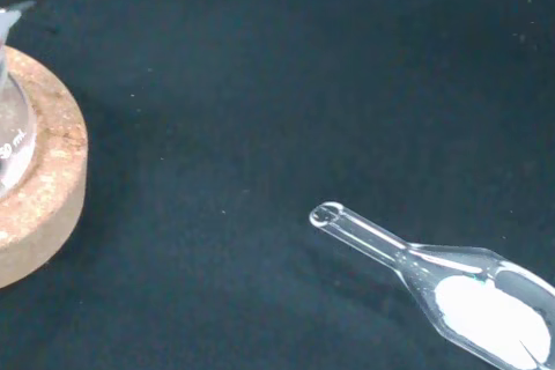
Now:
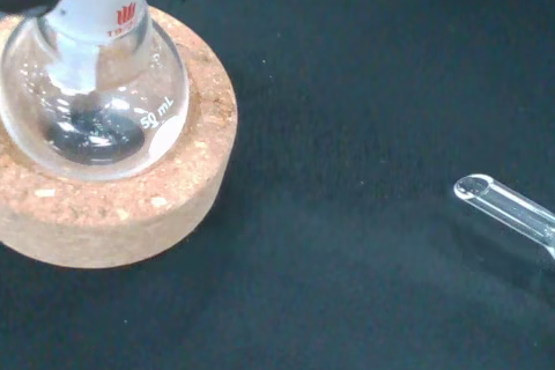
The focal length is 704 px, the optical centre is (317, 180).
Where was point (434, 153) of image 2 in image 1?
[298, 181]
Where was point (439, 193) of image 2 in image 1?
[300, 221]
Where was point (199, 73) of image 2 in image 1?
[50, 109]
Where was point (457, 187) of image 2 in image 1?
[312, 215]
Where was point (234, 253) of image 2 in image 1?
[88, 283]
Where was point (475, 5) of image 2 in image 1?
[350, 38]
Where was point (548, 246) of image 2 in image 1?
[396, 269]
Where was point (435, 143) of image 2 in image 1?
[299, 172]
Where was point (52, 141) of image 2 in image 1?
out of view
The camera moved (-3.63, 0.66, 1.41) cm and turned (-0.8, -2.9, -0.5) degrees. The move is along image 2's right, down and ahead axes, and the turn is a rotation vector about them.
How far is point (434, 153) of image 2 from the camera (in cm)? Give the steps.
Match in image 1: (298, 181)
Lens distortion: small
Corrected for the turn = (298, 181) rotated by (0.8, 2.9, 0.5) degrees = (334, 171)
Shift in x = 334 - 434 = -100 px
Pixels from centre = 334 - 317 = 17 px
Depth = (focal length · move right - pixels from centre · move ahead) / shift = (704 · (-3.63) - 17 · 1.41) / (-100) = (-2555.52 - 23.97) / (-100) = -2579.49 / (-100) = 25.8 cm
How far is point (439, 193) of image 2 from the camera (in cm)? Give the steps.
Match in image 1: (300, 221)
Lens distortion: small
Corrected for the turn = (300, 221) rotated by (0.8, 2.9, 0.5) degrees = (335, 211)
Shift in x = 335 - 439 = -104 px
Pixels from centre = 335 - 317 = 18 px
Depth = (focal length · move right - pixels from centre · move ahead) / shift = (704 · (-3.63) - 18 · 1.41) / (-104) = (-2555.52 - 25.38) / (-104) = -2580.9 / (-104) = 24.8 cm
